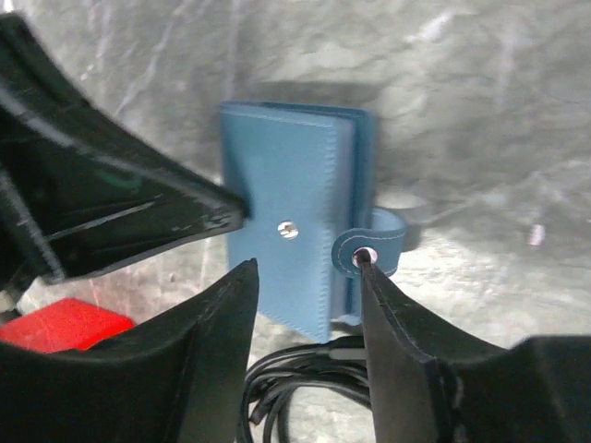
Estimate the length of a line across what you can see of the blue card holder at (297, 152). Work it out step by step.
Real span ≈ 7.2 cm
Edge pixels: (245, 223), (394, 214)
Span in pixels = √((394 - 245)² + (223 - 214)²) = 149 px
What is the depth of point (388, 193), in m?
0.17
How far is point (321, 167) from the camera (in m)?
0.16
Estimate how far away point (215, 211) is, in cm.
18.4
